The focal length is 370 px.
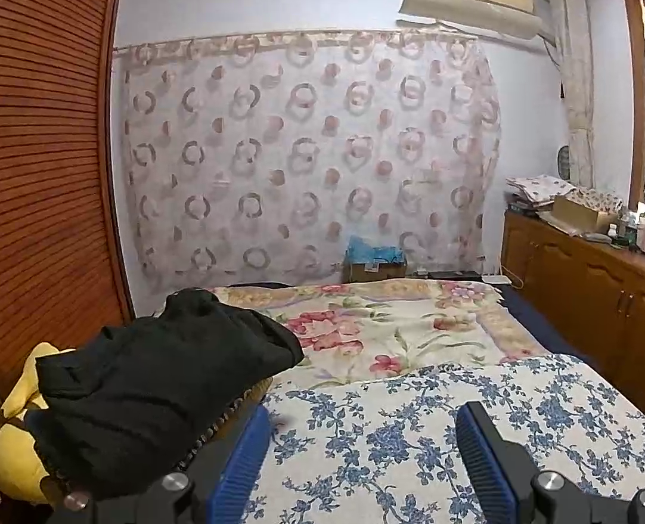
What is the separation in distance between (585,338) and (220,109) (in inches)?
91.23

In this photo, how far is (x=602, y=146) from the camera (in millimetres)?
1662

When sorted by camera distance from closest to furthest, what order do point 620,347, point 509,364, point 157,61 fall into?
point 509,364 < point 620,347 < point 157,61

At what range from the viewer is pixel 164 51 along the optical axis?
1810mm

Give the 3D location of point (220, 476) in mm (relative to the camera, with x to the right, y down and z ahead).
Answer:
(-26, 49, 73)

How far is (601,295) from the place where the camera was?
1329 millimetres

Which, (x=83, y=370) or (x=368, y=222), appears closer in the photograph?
(x=83, y=370)

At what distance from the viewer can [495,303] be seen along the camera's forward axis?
1.375 m

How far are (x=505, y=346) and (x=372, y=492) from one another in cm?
92.3

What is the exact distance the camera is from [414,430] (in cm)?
38.3

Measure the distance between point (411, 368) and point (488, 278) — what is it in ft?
5.144

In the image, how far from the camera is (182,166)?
6.629 ft

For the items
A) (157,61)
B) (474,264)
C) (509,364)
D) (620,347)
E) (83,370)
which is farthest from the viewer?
(474,264)

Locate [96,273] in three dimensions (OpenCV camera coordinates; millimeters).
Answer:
(-749, 11, 1044)

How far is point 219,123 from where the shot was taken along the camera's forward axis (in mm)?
1976

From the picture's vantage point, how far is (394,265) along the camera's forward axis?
204.2cm

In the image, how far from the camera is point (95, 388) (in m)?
0.281

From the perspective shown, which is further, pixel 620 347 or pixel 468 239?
pixel 468 239

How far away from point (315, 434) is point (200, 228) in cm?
193.5

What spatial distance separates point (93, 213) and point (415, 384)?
1.114 meters

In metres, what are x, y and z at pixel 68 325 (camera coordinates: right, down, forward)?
(-0.726, 0.146, 0.847)

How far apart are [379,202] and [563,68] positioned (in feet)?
4.969
